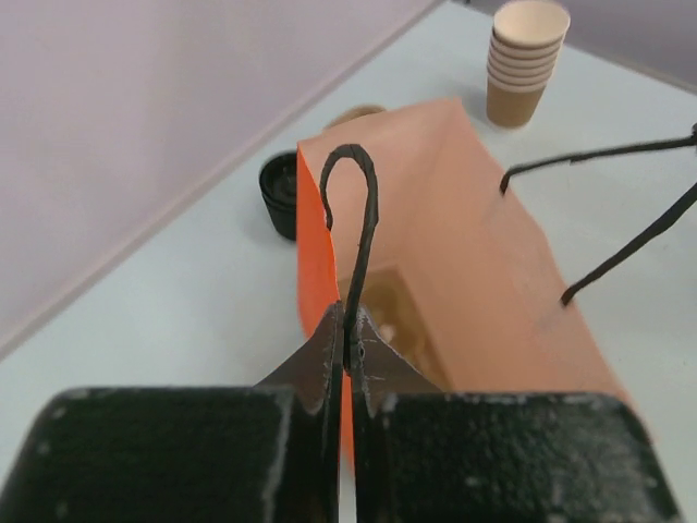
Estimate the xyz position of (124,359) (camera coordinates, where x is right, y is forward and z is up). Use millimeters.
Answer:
(-285, 528, -118)

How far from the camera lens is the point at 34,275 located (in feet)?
1.802

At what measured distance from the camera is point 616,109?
62.8 cm

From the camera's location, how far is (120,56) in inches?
18.69

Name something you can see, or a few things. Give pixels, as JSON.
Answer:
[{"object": "cord handle", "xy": [369, 213]}]

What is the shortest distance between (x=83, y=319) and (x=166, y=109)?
30.0 centimetres

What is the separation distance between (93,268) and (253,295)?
9.97 inches

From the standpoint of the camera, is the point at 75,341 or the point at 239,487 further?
the point at 75,341

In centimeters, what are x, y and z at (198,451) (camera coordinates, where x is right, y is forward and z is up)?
(-1.2, 3.2, -1.4)

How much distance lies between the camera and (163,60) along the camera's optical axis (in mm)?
513

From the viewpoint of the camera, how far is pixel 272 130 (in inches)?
27.64

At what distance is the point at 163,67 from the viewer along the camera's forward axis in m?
0.517

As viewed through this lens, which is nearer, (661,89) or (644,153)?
(644,153)

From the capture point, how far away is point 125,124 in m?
0.525

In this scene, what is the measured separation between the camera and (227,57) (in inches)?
22.52

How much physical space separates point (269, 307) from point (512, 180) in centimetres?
37.3

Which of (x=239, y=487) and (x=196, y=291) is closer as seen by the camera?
(x=239, y=487)

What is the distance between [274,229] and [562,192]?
394 mm
